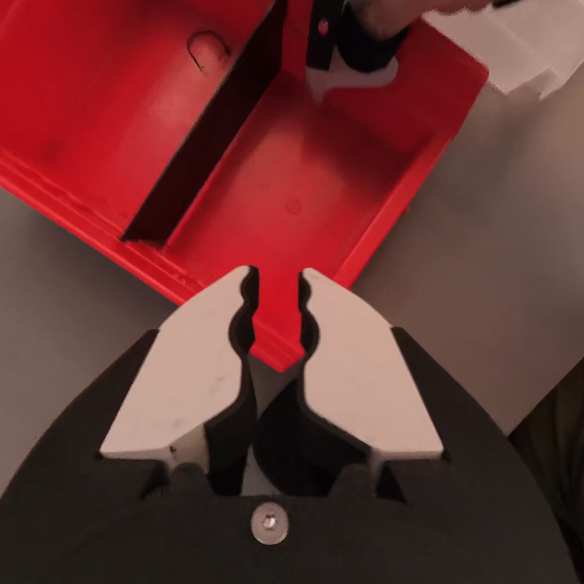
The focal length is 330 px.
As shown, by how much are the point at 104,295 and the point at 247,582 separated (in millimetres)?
314

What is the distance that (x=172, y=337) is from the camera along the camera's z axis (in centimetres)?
9.0

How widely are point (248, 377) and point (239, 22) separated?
1.019 feet

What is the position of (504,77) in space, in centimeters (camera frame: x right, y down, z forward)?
(18.1, -18.4, 29.2)

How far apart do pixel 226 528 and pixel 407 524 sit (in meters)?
0.027

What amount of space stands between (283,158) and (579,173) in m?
0.260

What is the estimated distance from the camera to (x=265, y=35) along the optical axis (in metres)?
0.227

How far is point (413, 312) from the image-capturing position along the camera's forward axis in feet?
1.014

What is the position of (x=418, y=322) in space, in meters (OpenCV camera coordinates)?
(0.115, 0.028, 0.310)

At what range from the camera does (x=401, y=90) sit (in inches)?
9.28

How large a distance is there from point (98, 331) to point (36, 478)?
286 millimetres

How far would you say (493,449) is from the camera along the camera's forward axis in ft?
0.214

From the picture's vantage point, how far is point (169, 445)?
63mm

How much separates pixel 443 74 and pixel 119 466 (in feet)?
0.841

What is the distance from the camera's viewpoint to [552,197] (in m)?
0.301

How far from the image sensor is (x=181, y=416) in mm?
69

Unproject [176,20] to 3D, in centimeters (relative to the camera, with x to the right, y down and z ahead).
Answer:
(-10.2, -23.5, 28.3)

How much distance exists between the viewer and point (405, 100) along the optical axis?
0.241 metres
